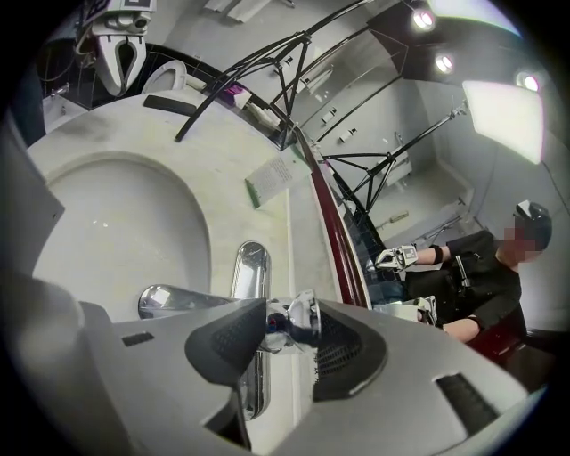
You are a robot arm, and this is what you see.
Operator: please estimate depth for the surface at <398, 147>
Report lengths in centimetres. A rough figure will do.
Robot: roughly 99 centimetres
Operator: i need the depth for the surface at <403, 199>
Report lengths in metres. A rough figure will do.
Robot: roughly 1.28 metres
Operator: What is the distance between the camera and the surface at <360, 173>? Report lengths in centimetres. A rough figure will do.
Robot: roughly 132 centimetres
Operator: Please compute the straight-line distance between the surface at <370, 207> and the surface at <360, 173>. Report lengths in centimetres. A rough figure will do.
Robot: roughly 104 centimetres
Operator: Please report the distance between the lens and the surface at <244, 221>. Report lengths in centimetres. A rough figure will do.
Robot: roughly 26 centimetres
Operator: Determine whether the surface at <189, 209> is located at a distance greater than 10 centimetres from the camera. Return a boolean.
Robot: true
